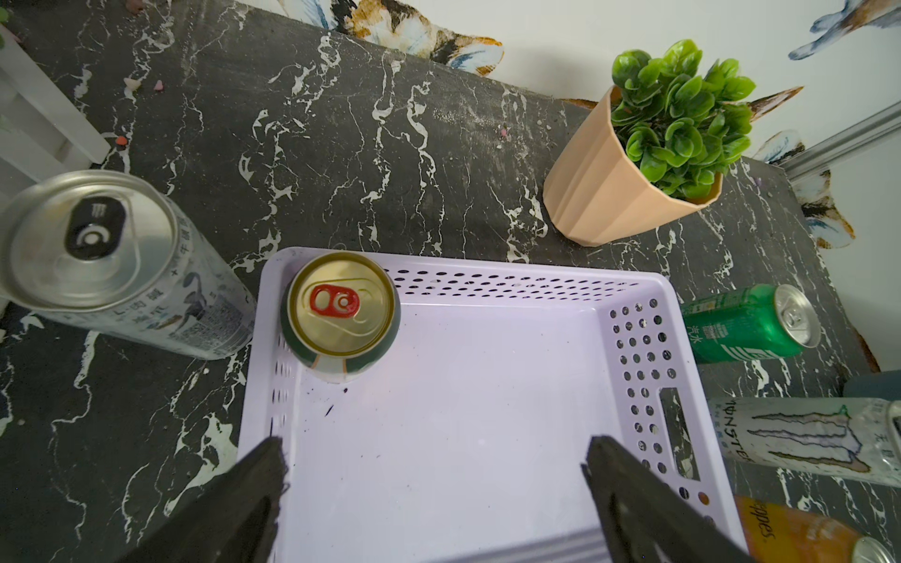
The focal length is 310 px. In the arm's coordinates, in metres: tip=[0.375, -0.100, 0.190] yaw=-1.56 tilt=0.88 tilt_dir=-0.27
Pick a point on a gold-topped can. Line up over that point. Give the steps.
Gold-topped can: pixel (341, 306)
Where the gripper would land: (370, 422)
Offset right in the picture ≈ -0.032 m
Offset up in the picture ≈ 0.058 m
Picture right, in the arm's axes = (cos(yaw), sin(yaw)) = (cos(-1.56), sin(-1.56)) = (0.011, -1.000)
Picture up, in the arm's axes = (-sin(yaw), cos(yaw)) = (1.000, 0.011)
Move = offset right · picture right + offset up · picture up = -0.032 · (0.011, -1.000) + 0.058 · (1.000, 0.011) = (0.058, 0.033) m
Target = tip + move = (0.375, -0.100) + (0.058, 0.033) = (0.433, -0.067) m
Length of the move = √(0.058² + 0.033²) = 0.067 m
Already lined up (within 0.02 m)? 0.067 ≥ 0.02, so no
